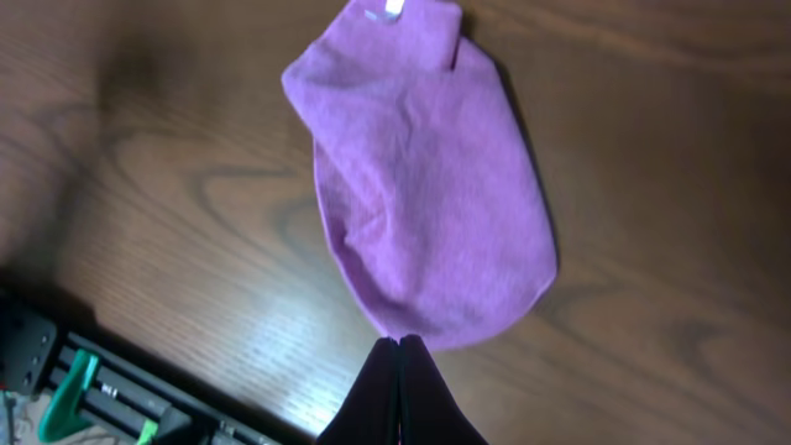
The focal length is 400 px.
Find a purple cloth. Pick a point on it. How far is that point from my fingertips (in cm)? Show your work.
Where the fingertips would meet: pixel (391, 368), depth ≈ 9.5 cm
Purple cloth: pixel (433, 203), depth ≈ 30.8 cm
Ahead = object depth - fingertip depth = 30.8 - 9.5 = 21.3 cm
Right of the fingertips ≈ 3.2 cm
Down from the fingertips ≈ -4.8 cm
Distance = √(ahead² + right² + down²) = √(21.3² + 3.2² + (-4.8)²) = 22.1 cm
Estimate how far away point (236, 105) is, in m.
0.380
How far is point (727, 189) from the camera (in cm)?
29.5
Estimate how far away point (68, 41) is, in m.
0.428
